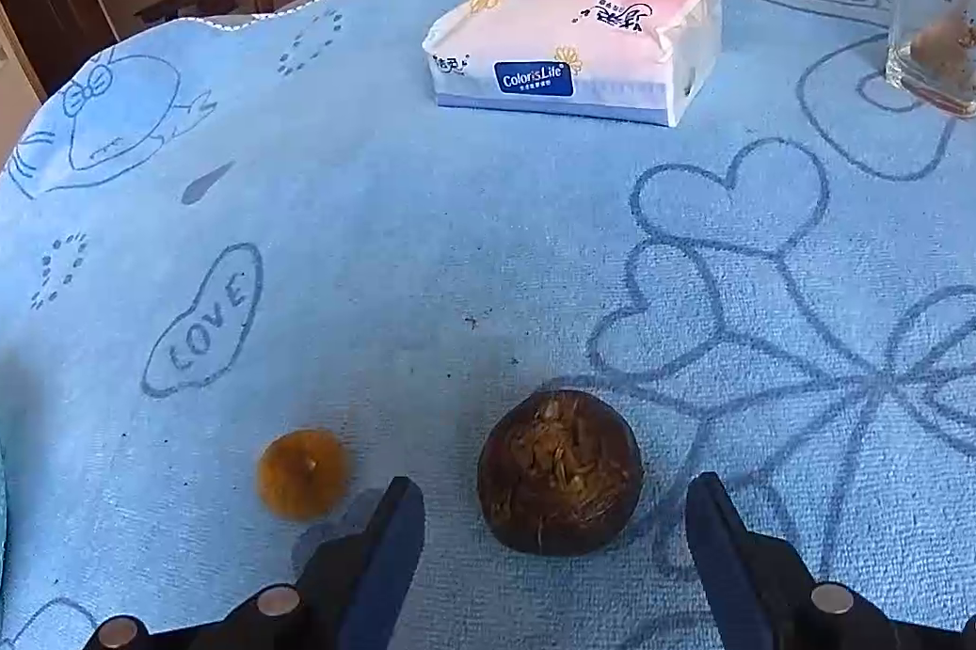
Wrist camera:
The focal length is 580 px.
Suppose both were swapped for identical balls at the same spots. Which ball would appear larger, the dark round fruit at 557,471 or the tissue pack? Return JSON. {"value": "the dark round fruit"}
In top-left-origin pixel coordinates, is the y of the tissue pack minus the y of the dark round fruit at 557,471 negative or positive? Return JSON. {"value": "negative"}
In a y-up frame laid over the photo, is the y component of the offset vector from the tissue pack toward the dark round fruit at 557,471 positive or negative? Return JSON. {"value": "negative"}
